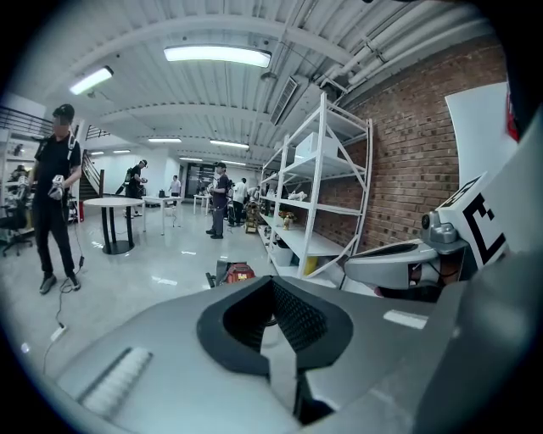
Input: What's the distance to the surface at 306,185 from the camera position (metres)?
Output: The surface at 306,185 sits about 2.262 metres away.
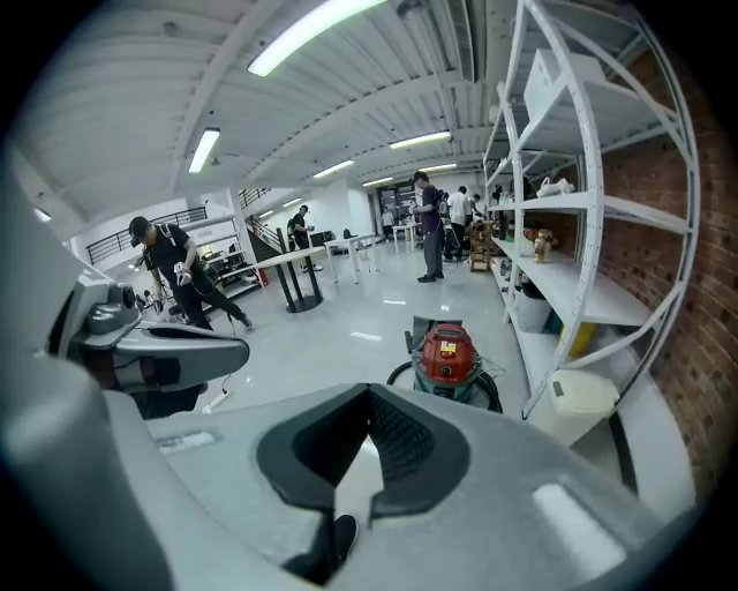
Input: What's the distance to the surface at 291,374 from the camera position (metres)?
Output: The surface at 291,374 sits about 1.240 metres away.
